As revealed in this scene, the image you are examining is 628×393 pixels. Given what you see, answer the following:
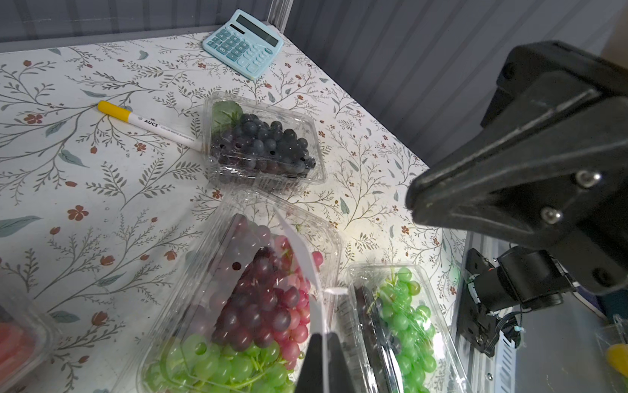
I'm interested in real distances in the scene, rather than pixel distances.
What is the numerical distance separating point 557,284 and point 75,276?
578 millimetres

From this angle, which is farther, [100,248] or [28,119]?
[28,119]

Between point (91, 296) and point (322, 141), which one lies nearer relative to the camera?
point (91, 296)

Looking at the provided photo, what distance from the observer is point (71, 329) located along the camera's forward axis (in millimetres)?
227

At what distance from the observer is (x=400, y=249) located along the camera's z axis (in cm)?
45.3

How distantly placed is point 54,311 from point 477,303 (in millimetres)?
568

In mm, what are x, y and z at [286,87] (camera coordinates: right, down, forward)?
(-61, -230, 578)

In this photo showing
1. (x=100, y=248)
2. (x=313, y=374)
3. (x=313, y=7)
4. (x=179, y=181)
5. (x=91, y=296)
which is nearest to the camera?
(x=313, y=374)

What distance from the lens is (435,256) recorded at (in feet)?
1.576

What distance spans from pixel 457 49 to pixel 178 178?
2.025 feet

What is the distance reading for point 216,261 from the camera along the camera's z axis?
0.252m

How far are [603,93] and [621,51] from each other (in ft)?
0.086

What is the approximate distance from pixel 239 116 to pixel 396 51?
46.4cm

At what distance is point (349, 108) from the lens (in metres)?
0.648

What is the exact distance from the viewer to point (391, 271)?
0.339 m

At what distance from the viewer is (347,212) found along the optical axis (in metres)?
0.447

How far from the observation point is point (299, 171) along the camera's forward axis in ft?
1.165

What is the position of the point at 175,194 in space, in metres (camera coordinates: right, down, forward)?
(-0.177, -0.001, 0.332)

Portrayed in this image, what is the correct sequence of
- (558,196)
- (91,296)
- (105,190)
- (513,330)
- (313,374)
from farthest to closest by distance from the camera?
1. (513,330)
2. (105,190)
3. (91,296)
4. (558,196)
5. (313,374)

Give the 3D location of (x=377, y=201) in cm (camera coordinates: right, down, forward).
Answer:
(12.6, 1.0, 49.6)

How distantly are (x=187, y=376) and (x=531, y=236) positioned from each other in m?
0.244

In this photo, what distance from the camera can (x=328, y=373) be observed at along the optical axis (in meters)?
0.072

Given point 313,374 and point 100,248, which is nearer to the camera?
point 313,374
